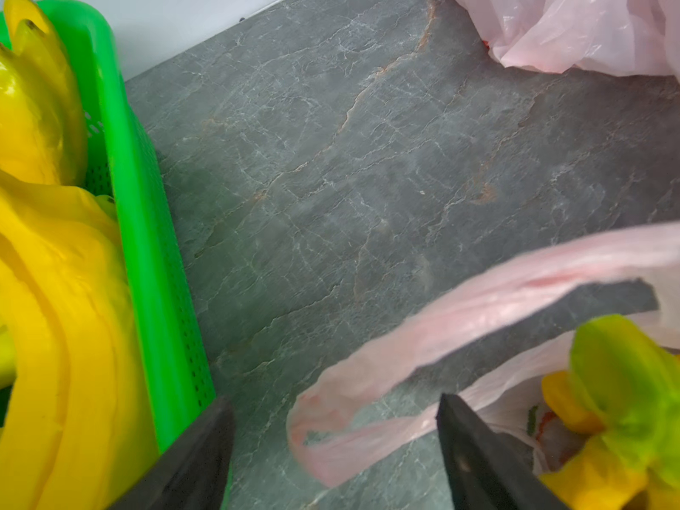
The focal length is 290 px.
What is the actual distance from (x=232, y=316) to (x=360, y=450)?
0.395 ft

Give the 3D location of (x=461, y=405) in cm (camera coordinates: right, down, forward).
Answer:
(3.4, 4.0, 8.3)

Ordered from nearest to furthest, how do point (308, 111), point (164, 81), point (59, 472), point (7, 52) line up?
point (59, 472)
point (7, 52)
point (308, 111)
point (164, 81)

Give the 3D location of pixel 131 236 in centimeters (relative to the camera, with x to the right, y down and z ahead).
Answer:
(-9.3, -0.8, 12.3)

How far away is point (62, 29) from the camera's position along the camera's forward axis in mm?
173

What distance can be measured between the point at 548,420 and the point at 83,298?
9.65 inches

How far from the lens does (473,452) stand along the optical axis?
69 millimetres

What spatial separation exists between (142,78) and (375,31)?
0.256 meters

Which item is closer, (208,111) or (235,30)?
(208,111)

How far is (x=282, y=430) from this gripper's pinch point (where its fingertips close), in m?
0.112

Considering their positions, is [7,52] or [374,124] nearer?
[7,52]

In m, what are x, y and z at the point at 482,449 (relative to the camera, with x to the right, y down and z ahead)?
(0.032, 0.041, 0.066)

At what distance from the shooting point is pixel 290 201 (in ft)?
0.780

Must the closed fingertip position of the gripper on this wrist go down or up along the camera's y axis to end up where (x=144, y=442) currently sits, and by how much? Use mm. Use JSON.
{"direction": "down", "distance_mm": 21}

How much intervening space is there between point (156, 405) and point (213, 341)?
0.106 meters

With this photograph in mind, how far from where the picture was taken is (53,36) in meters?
0.161

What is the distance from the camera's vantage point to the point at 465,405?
0.272 ft

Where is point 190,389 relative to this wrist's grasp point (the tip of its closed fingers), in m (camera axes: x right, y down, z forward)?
(-0.056, 0.000, 0.015)

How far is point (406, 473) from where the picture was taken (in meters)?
0.173

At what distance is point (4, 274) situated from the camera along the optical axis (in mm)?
112

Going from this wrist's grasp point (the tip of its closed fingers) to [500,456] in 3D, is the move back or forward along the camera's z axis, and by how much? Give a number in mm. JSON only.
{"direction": "back", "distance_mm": 32}

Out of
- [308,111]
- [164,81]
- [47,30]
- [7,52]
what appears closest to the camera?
[7,52]

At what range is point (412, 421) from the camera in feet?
0.596

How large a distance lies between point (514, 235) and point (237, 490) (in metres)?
0.246

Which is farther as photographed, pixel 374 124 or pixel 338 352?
pixel 374 124

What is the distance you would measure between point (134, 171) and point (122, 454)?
0.377 ft

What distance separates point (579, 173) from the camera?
22.6 cm
